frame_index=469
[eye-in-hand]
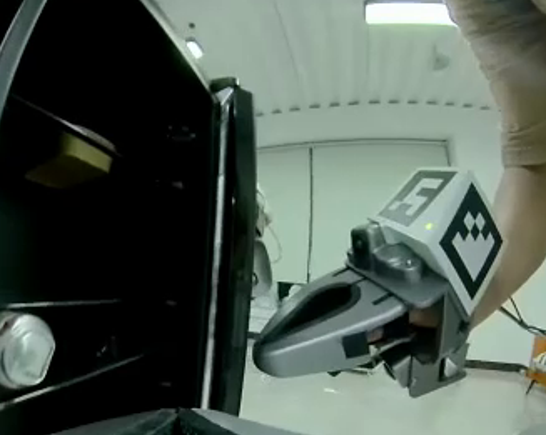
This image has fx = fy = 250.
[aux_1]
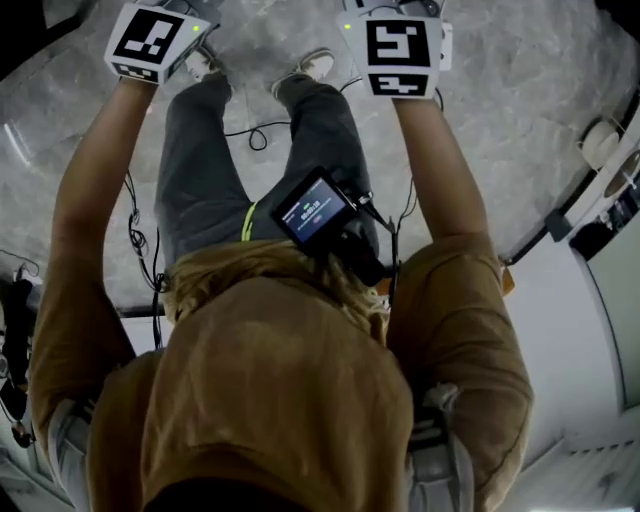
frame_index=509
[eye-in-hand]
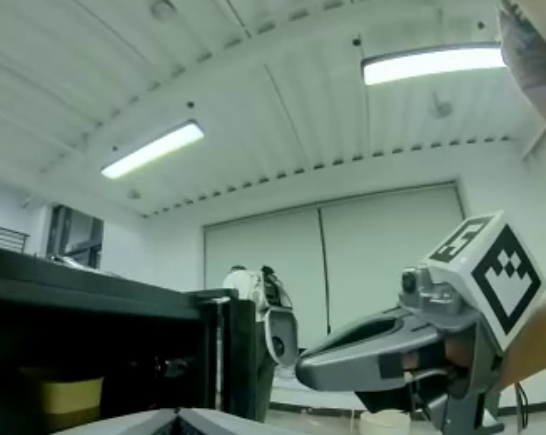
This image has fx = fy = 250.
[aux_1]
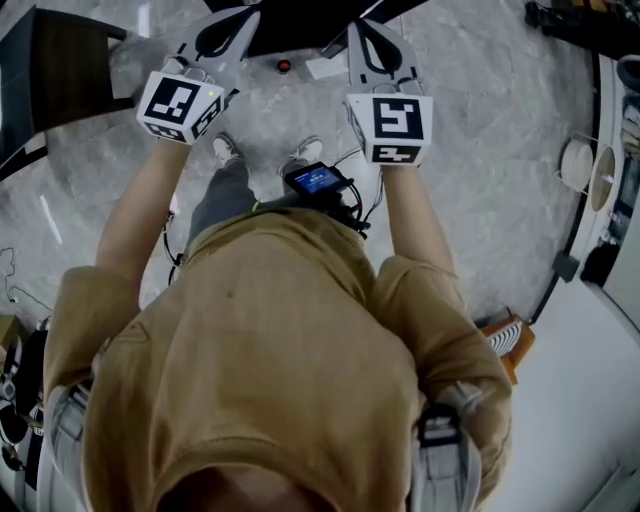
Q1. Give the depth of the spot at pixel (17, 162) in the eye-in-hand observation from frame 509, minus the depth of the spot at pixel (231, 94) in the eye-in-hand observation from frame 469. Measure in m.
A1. 1.51 metres

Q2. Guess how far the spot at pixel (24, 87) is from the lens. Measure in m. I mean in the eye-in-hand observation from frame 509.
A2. ~1.38 metres

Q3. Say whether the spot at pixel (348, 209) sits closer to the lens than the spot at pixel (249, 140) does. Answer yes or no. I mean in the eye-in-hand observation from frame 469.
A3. no

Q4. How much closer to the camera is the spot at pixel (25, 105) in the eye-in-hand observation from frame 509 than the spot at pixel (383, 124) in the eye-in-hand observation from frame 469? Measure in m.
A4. 1.78 metres

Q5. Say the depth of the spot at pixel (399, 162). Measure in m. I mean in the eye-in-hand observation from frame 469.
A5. ~3.40 metres

